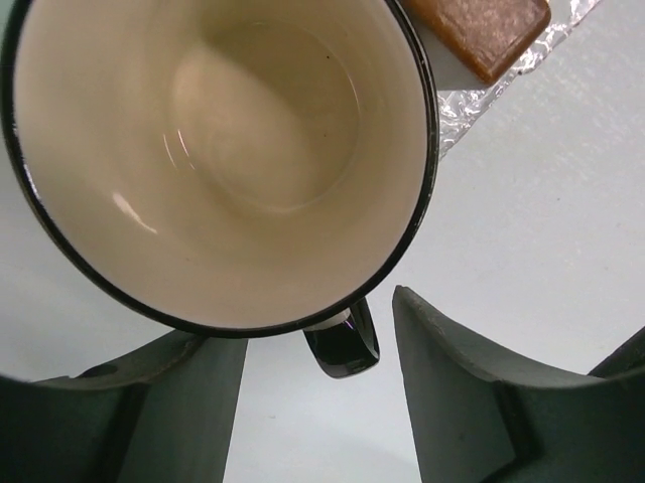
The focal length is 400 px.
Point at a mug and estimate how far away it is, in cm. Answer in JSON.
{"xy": [227, 158], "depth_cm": 13.4}
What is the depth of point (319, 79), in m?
0.13
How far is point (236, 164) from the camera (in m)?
0.14
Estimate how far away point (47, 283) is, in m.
0.19
